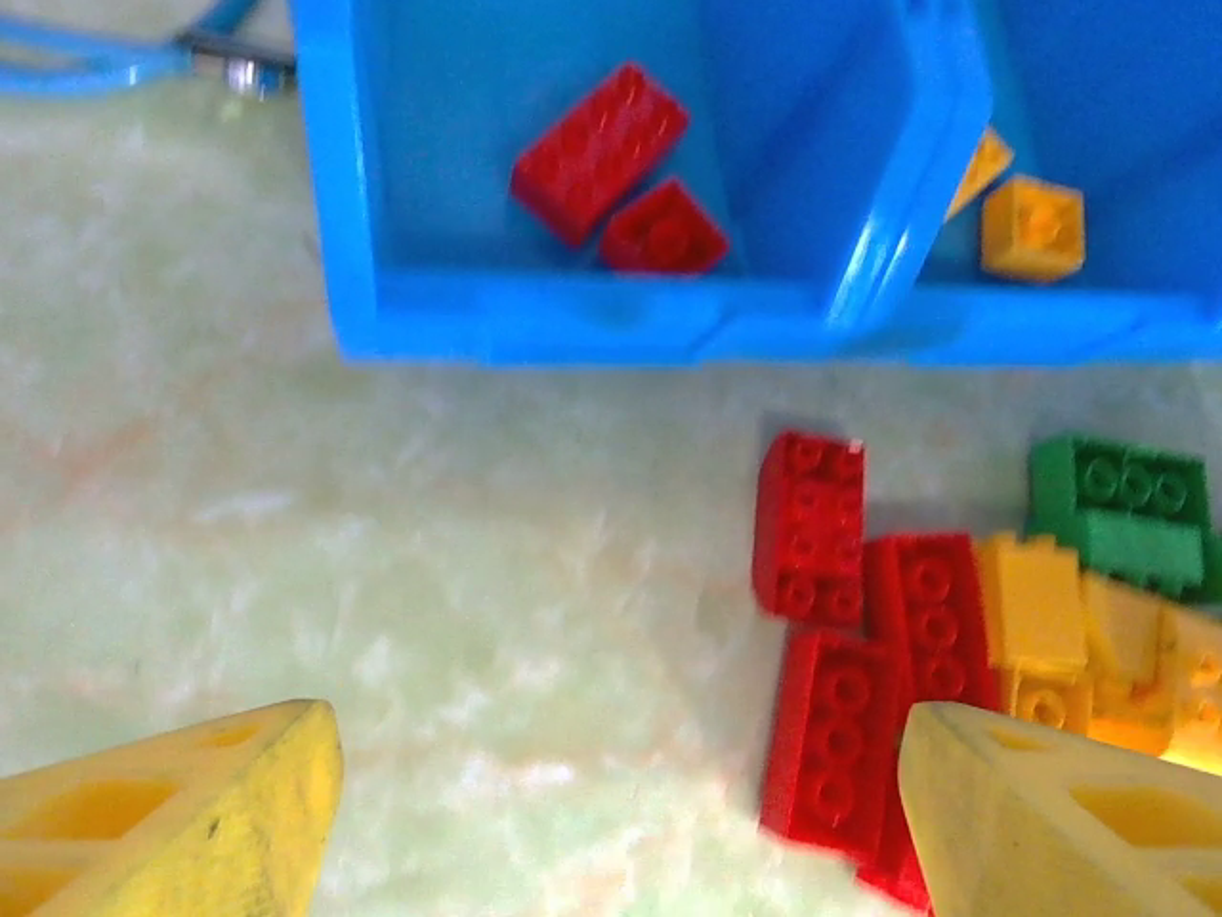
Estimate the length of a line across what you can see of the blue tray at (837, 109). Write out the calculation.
Actual span ~ 16.5 cm
Edges: (316, 182), (957, 182)
Span in pixels = 957 - 316 = 641 px
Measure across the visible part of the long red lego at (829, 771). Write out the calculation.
Actual span ~ 6.3 cm
Edges: (818, 844), (851, 637)
Span in pixels = sqrt((851 - 818)**2 + (844 - 637)**2) = 210 px
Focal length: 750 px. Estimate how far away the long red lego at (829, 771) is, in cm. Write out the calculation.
Depth = focal length * actual span / span in pixels = 750 * 6.3 / 210 = 22.5 cm
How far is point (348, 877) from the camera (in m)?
0.213
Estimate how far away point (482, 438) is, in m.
0.251
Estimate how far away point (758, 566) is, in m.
0.256
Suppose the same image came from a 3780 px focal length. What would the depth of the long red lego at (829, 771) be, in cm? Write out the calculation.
Depth = focal length * actual span / span in pixels = 3780 * 6.3 / 210 = 113.4 cm
